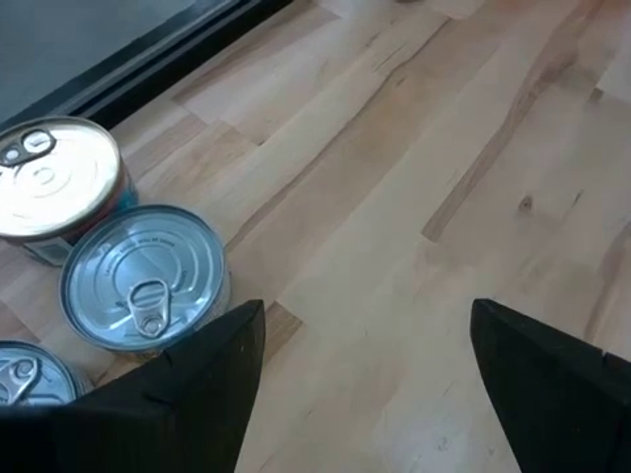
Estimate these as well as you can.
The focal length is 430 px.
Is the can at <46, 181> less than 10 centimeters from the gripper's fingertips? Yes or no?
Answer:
no
